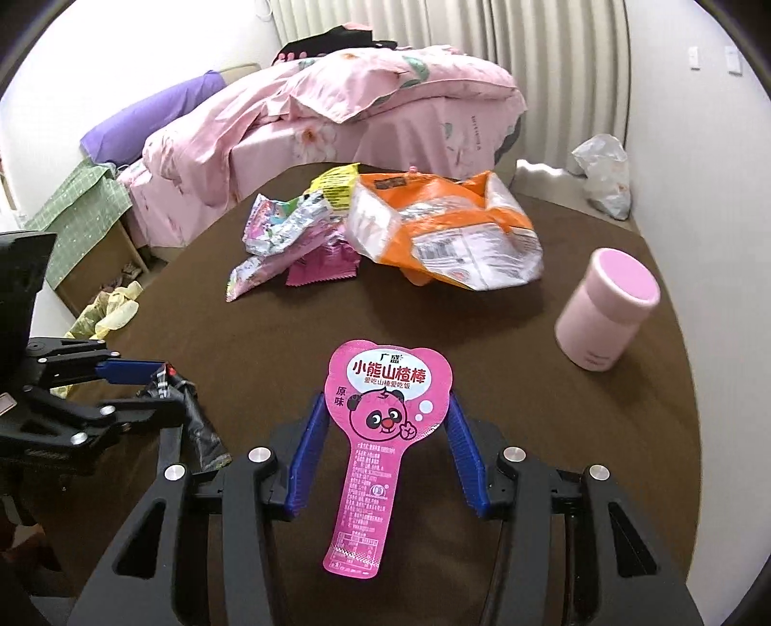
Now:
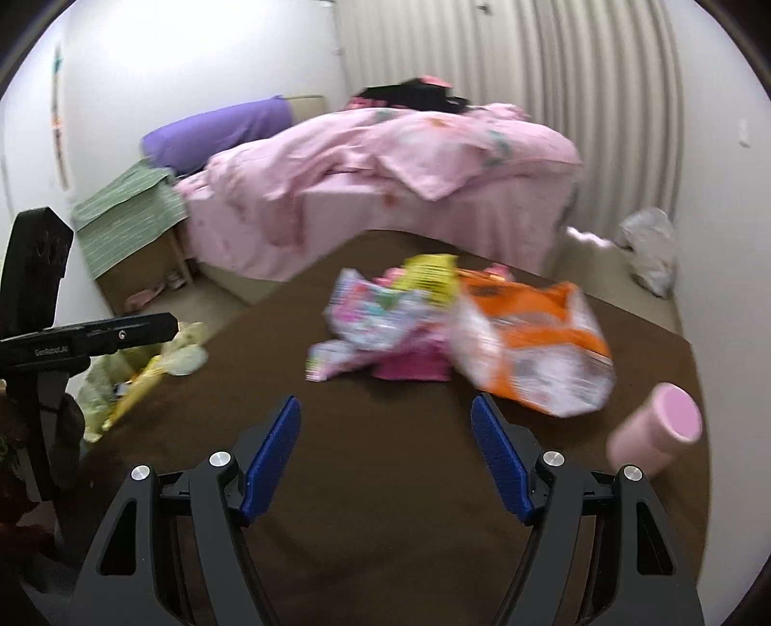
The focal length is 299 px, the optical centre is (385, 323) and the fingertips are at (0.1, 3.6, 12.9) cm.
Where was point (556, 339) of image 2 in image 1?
[472, 220]
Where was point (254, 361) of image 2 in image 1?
[177, 298]
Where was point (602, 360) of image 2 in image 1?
[526, 234]
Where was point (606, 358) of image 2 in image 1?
[530, 231]
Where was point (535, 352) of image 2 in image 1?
[449, 234]
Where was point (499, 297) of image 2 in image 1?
[405, 188]
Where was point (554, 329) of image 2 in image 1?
[469, 211]
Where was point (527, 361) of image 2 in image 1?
[441, 243]
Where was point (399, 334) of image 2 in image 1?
[298, 234]
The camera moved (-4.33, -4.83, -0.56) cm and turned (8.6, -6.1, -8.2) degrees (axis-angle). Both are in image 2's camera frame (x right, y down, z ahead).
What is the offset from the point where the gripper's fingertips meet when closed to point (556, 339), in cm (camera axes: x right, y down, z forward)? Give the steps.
Same point in image 1: (472, 220)
Lens distortion: too large to triangulate
Depth ≈ 21.6 cm
Right of the camera ≈ 14.0 cm
Down from the camera ≈ 1.3 cm
From the fingertips = (right, down, depth) − fingertips = (14.0, 1.3, 21.6) − (0.1, 3.6, 12.9) = (13.9, -2.3, 8.7) cm
Between the fingers? no
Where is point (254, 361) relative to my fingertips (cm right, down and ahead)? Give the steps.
Same point in image 1: (177, 298)
Lens distortion: too large to triangulate
Depth ≈ 25.8 cm
Right of the camera ≈ -12.3 cm
Down from the camera ≈ 3.5 cm
From the fingertips = (right, down, depth) − fingertips = (-12.3, 3.5, 25.8) − (0.1, 3.6, 12.9) = (-12.4, -0.1, 12.9) cm
Between the fingers? no
